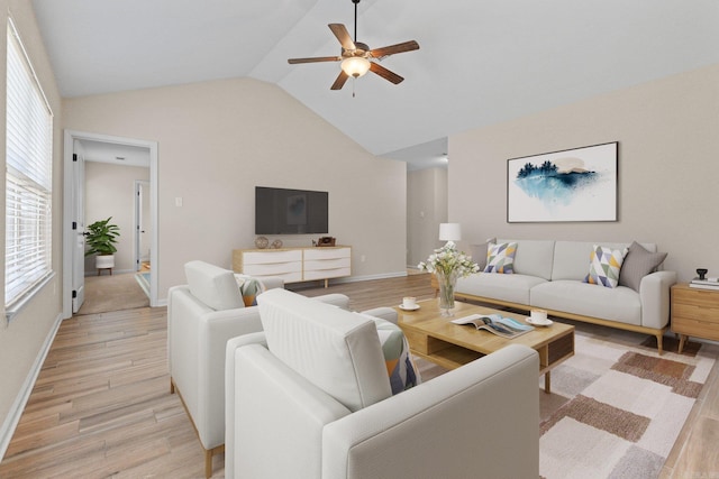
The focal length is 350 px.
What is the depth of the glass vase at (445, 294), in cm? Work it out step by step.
Opposite edges: (446, 274), (446, 316)
Physical span ≈ 30.4 cm
Span in the image = 316 - 274 = 42 px
Depth = focal length * physical span / span in the image = 350 * 30.4 / 42 = 253.3 cm
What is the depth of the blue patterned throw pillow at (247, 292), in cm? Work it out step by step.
Opposite edges: (249, 275), (249, 306)
Physical span ≈ 17.5 cm
Span in the image = 306 - 275 = 31 px
Depth = focal length * physical span / span in the image = 350 * 17.5 / 31 = 197.6 cm
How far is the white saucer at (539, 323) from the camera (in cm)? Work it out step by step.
Opposite edges: (525, 321), (553, 323)
Physical span ≈ 17.8 cm
Span in the image = sqrt((553 - 525)^2 + (323 - 321)^2) = 28 px
Depth = focal length * physical span / span in the image = 350 * 17.8 / 28 = 222.5 cm
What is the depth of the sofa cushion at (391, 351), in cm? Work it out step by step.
Opposite edges: (376, 309), (408, 389)
Physical span ≈ 25.2 cm
Span in the image = sqrt((408 - 376)^2 + (389 - 309)^2) = 86 px
Depth = focal length * physical span / span in the image = 350 * 25.2 / 86 = 102.6 cm
